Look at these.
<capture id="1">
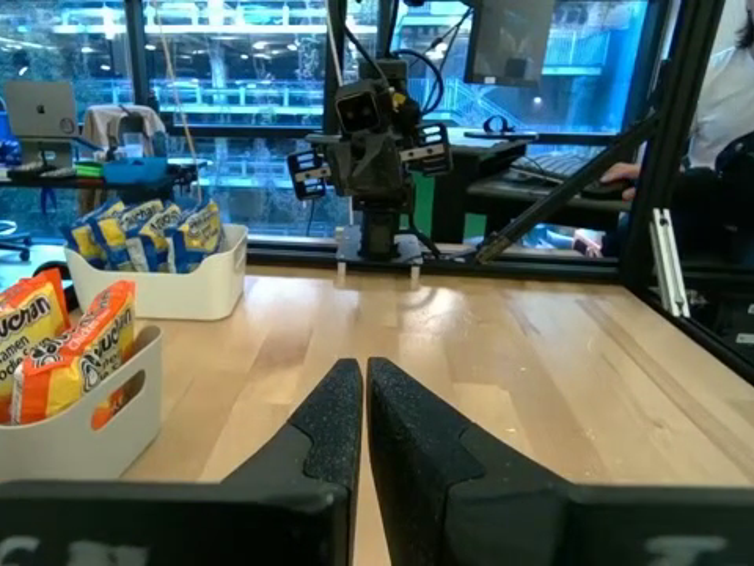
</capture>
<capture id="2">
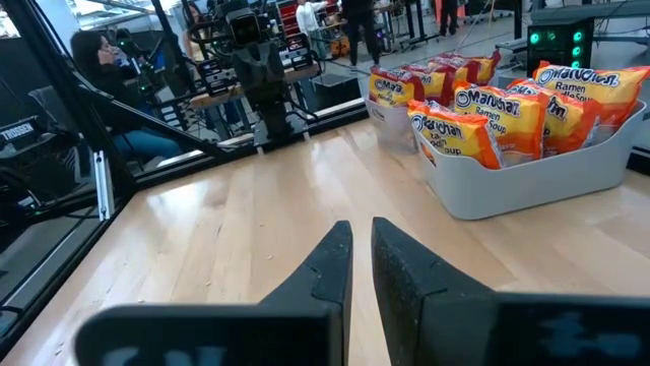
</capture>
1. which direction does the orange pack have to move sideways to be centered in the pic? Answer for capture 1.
right
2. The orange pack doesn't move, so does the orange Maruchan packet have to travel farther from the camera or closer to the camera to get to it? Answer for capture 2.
farther
